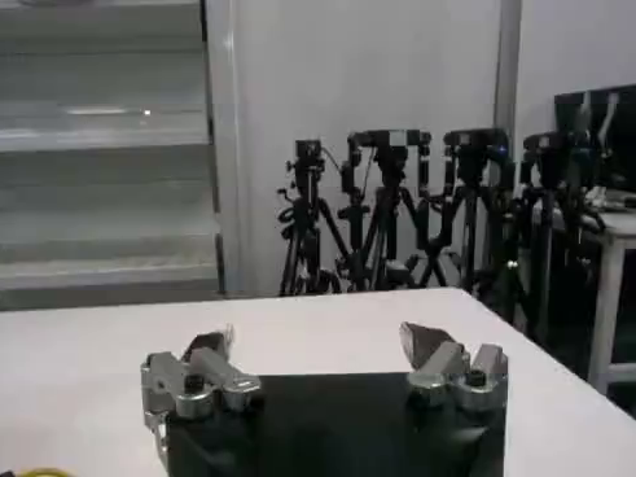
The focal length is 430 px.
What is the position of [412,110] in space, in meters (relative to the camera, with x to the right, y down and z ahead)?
(0.378, -0.510, 1.735)

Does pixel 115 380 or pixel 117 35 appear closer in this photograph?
pixel 115 380

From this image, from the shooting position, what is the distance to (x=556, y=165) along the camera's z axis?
1.372 metres

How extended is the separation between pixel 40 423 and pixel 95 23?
1.204m

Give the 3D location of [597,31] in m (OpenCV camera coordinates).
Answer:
(1.123, -0.828, 1.741)

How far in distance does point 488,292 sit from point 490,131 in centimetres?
49.3

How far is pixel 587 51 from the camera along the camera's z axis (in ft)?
5.749

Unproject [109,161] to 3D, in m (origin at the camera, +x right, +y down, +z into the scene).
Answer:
(-0.712, -0.262, 1.451)

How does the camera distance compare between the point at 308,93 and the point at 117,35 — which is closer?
the point at 117,35

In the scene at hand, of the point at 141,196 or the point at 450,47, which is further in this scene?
the point at 450,47

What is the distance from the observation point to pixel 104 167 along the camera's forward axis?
1.453 metres

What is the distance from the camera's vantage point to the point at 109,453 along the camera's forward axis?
0.364m

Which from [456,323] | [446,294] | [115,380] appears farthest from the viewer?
[446,294]

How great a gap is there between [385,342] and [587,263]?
97.9 centimetres

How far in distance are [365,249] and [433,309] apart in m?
0.704

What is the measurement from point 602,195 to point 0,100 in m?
2.217

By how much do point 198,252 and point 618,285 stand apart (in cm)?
128.6

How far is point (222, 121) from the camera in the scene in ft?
5.000

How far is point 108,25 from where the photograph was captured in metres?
1.252

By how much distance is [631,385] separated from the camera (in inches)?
57.15

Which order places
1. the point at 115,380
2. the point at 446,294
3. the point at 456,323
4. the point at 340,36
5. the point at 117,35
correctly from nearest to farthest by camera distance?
the point at 115,380, the point at 456,323, the point at 446,294, the point at 117,35, the point at 340,36

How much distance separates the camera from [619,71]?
1.782 meters

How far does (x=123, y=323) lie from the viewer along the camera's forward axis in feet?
2.121
